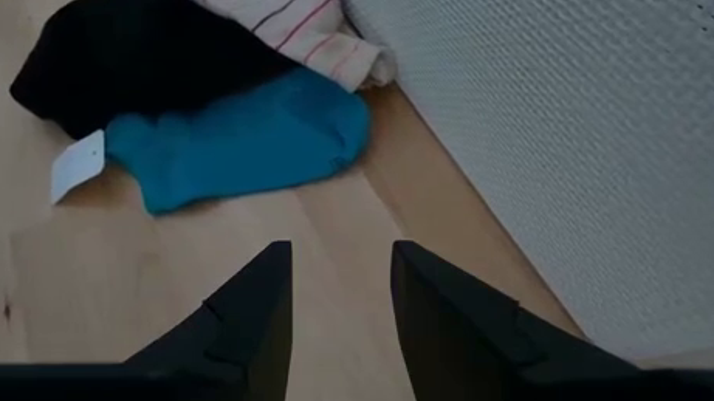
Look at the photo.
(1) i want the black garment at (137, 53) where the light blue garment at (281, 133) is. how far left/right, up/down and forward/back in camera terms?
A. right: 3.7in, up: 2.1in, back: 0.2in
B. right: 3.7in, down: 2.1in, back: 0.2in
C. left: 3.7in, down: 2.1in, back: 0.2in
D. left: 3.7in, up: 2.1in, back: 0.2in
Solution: B.
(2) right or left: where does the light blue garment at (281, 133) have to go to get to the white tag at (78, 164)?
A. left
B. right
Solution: A.
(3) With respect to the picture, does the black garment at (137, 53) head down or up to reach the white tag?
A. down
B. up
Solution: A.
